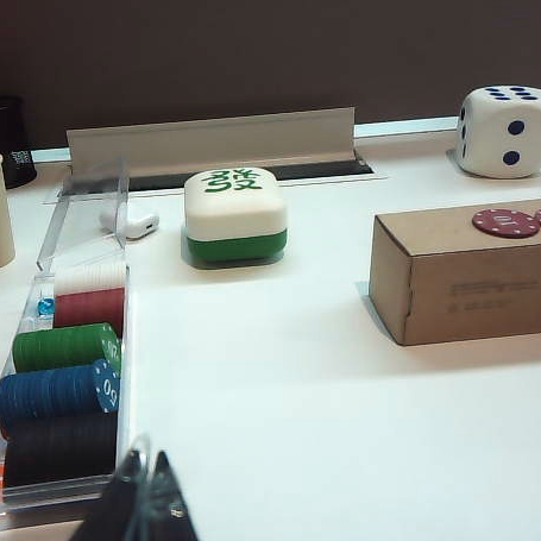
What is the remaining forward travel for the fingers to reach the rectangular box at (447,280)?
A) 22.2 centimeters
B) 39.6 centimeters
A
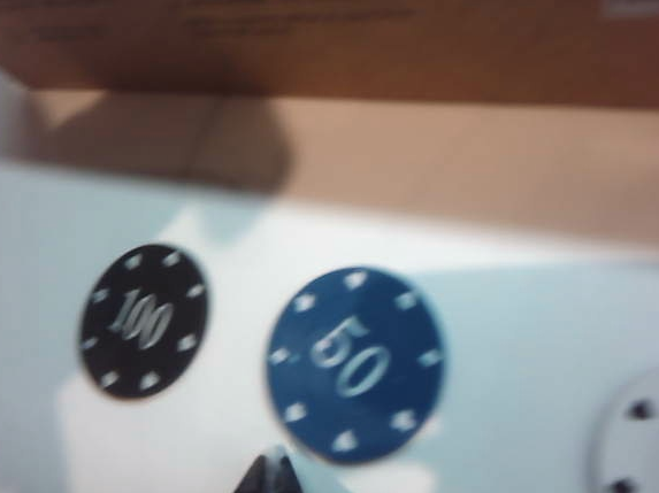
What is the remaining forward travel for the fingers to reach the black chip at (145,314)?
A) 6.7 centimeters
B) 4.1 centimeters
B
